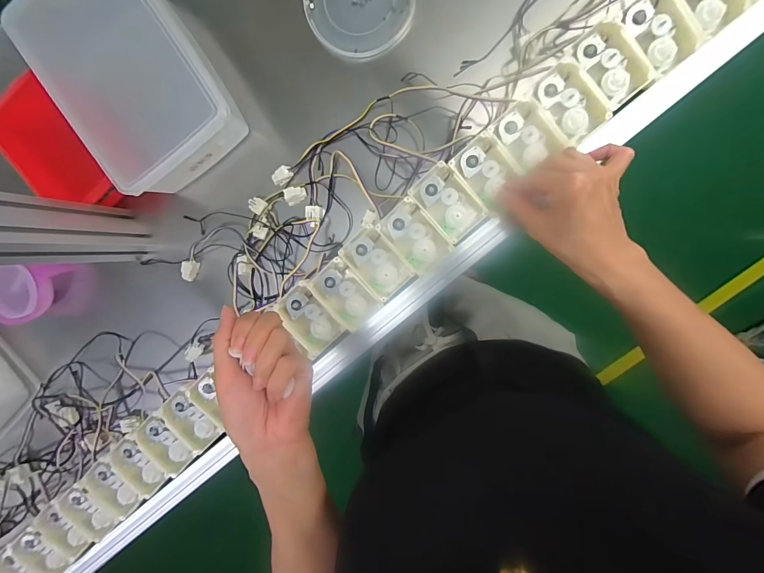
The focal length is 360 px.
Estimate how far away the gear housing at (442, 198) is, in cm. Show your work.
Edge pixels: (423, 175), (473, 229)
True span ≈ 8.1 cm
Span in pixels = sqrt((473 - 423)^2 + (229 - 175)^2) = 74 px
Depth = focal length * true span / span in pixels = 360 * 8.1 / 74 = 39.4 cm
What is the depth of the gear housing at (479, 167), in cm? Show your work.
Edge pixels: (451, 160), (495, 210)
True span ≈ 7.2 cm
Span in pixels = sqrt((495 - 451)^2 + (210 - 160)^2) = 67 px
Depth = focal length * true span / span in pixels = 360 * 7.2 / 67 = 38.7 cm
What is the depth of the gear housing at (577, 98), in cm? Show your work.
Edge pixels: (549, 72), (595, 129)
True span ≈ 7.8 cm
Span in pixels = sqrt((595 - 549)^2 + (129 - 72)^2) = 73 px
Depth = focal length * true span / span in pixels = 360 * 7.8 / 73 = 38.5 cm
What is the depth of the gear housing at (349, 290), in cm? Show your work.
Edge pixels: (320, 270), (367, 321)
True span ≈ 7.9 cm
Span in pixels = sqrt((367 - 320)^2 + (321 - 270)^2) = 69 px
Depth = focal length * true span / span in pixels = 360 * 7.9 / 69 = 41.2 cm
